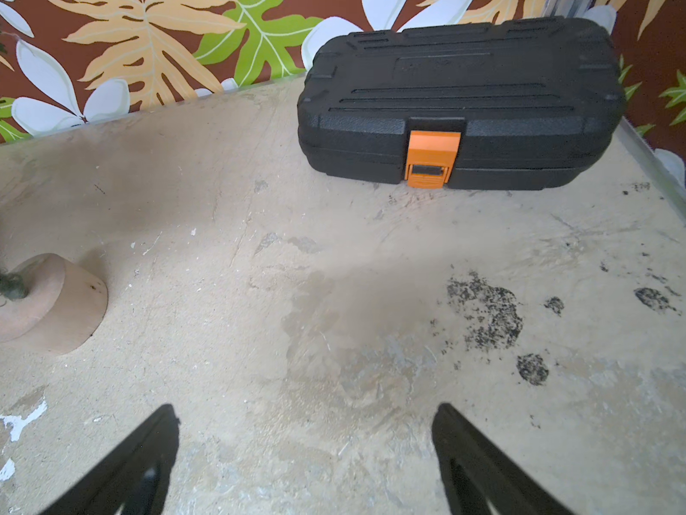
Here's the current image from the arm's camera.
If you push the orange latch sideways from its left side, as seen from the camera, does it move toward the gripper or away from the gripper? away from the gripper
In the camera view, which side of the orange latch, left or right, faces away from the gripper? right
